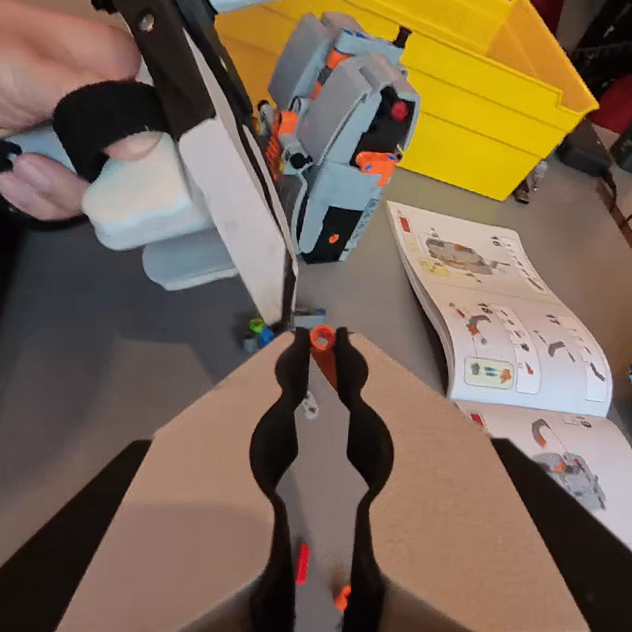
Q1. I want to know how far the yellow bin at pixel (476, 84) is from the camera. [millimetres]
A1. About 410 millimetres

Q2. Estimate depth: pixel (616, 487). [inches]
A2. About 11.8 inches

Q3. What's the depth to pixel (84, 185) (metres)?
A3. About 0.229 metres

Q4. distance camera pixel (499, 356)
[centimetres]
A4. About 32.1 centimetres

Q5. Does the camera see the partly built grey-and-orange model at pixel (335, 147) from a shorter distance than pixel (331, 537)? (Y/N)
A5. N

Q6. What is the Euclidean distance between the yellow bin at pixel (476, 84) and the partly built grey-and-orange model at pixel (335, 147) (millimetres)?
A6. About 183 millimetres

